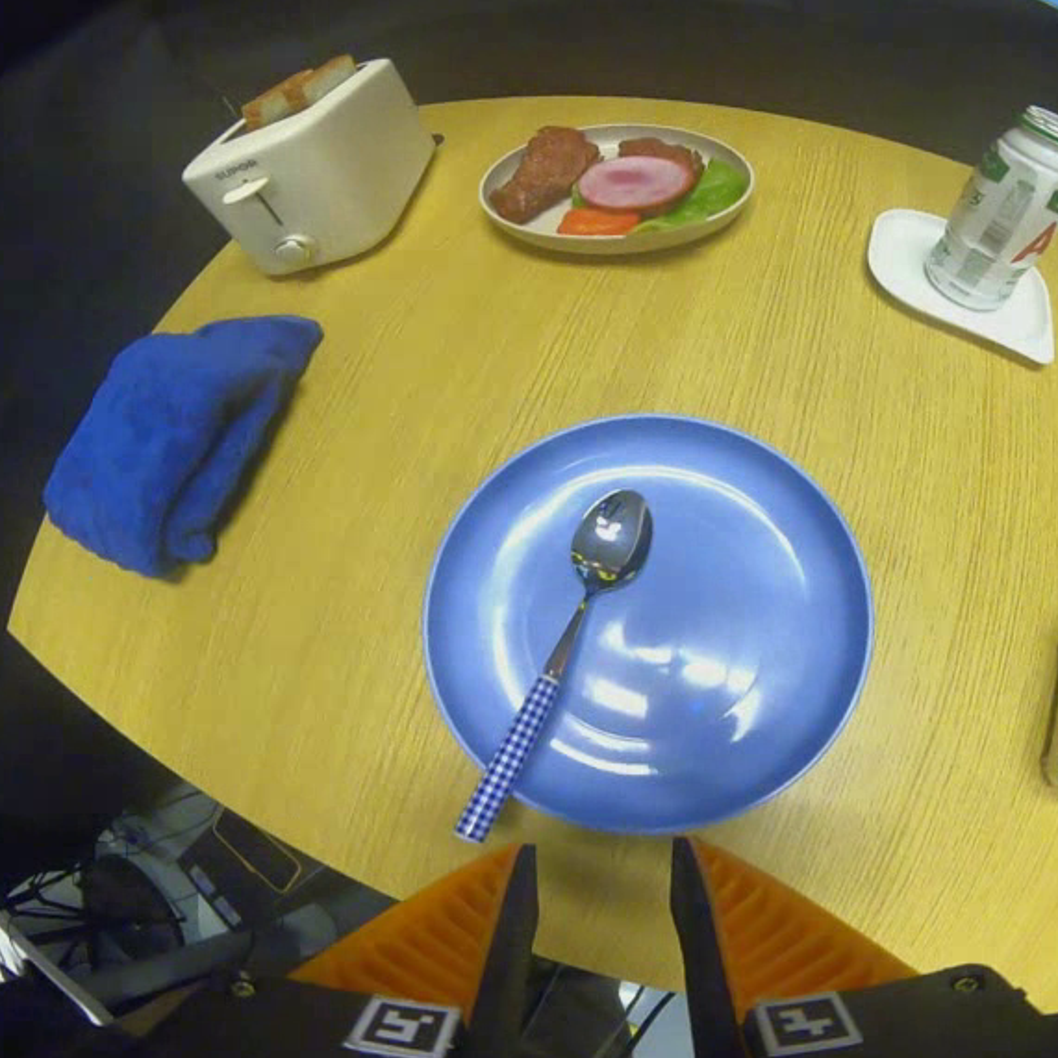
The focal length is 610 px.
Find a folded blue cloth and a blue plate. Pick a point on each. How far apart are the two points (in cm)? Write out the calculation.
Folded blue cloth: at (178, 438), depth: about 27.0 cm
Blue plate: at (745, 666), depth: about 27.4 cm
Gap across the image: about 34.2 cm
Depth gap = 27.4 - 27.0 = 0.4 cm
Total distance = sqrt(gap across the image^2 + depth gap^2) = sqrt(34.2^2 + 0.4^2) = 34.2 cm
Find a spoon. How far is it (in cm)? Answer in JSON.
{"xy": [564, 649], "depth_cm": 27.2}
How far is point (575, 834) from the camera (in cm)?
26.9
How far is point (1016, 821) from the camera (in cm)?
25.0
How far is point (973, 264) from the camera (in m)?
0.27
